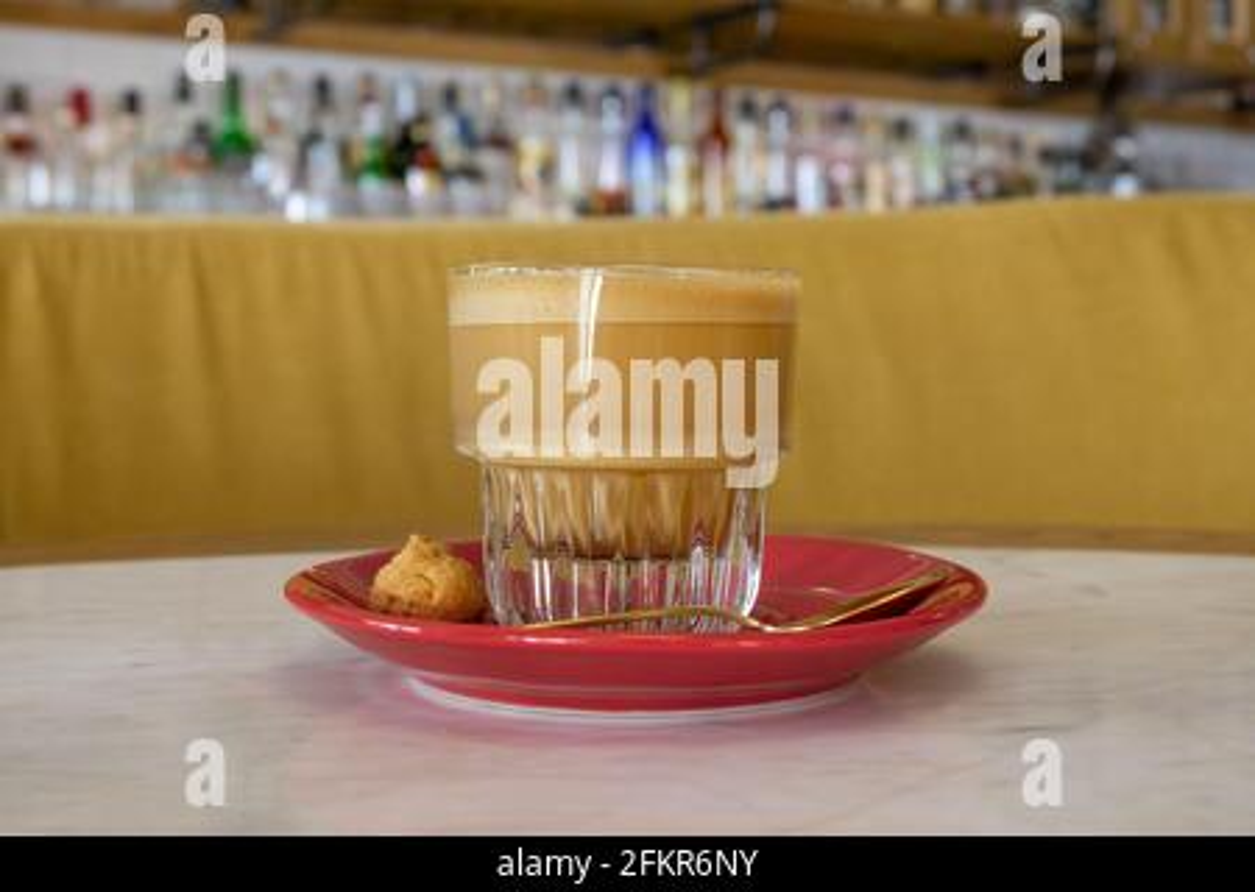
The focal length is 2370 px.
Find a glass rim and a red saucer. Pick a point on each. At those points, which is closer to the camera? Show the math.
Glass rim: pixel (626, 271), depth ≈ 56.5 cm
Red saucer: pixel (653, 653), depth ≈ 48.1 cm
Depths: 48.1 < 56.5
Answer: red saucer
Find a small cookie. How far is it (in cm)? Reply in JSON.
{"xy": [428, 583], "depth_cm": 54.9}
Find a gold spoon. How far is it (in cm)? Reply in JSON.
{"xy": [754, 623], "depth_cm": 52.7}
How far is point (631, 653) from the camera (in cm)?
48.1
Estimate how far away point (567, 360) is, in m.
0.564
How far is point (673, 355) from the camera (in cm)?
56.3
